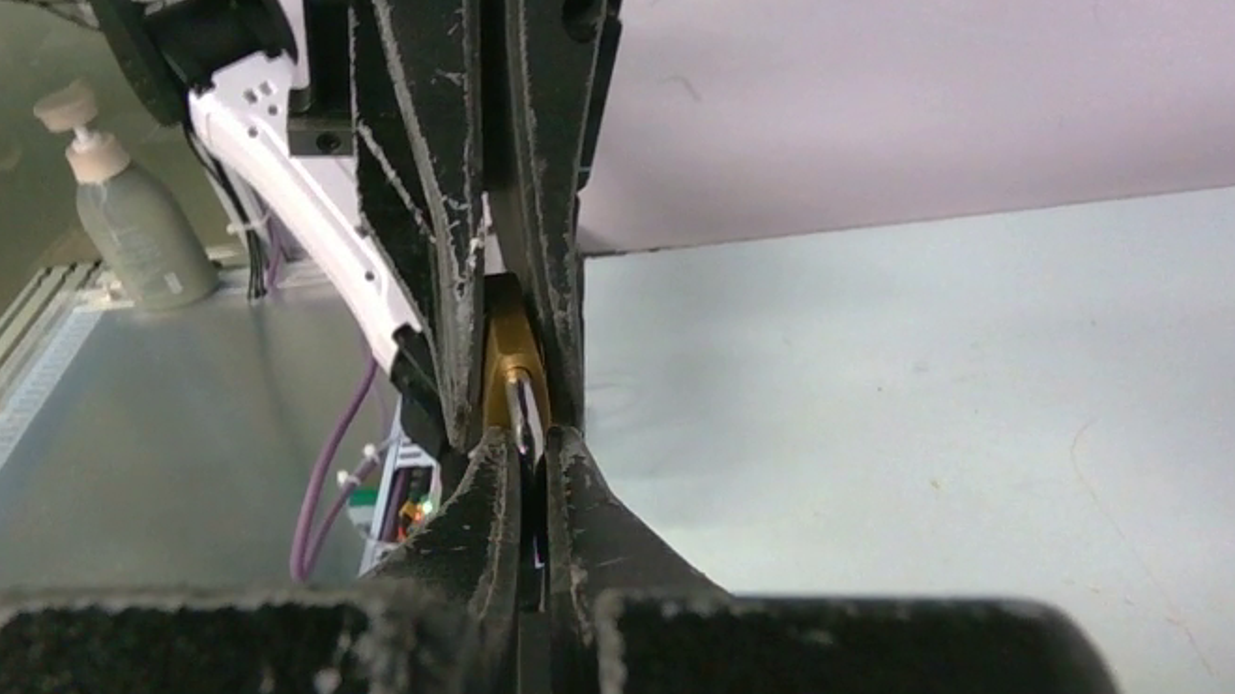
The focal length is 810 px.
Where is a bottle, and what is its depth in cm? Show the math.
Location: (133, 221)
Endpoints: (58, 94), (184, 304)
Span in the image = √((184 − 58)² + (304 − 94)²) = 245 px
Real span ≈ 20.6 cm
Distance from the camera = focal length × real span ÷ span in the image = 810 × 20.6 ÷ 245 = 68.1 cm
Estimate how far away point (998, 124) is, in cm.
68.9
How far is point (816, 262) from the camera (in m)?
0.664
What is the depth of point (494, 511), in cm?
10.0
